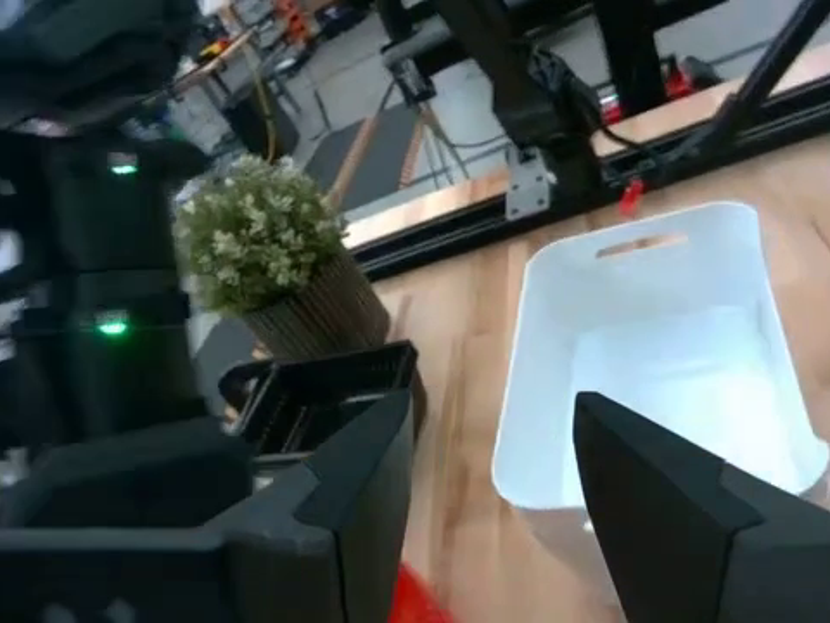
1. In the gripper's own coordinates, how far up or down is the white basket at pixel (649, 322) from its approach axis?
down 8.6cm
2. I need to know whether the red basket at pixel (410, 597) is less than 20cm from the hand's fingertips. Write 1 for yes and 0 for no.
0
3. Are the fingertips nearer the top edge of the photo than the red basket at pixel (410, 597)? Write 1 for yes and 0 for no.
1
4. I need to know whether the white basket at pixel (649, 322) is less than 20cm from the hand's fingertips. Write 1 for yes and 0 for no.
0
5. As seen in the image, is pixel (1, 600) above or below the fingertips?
below
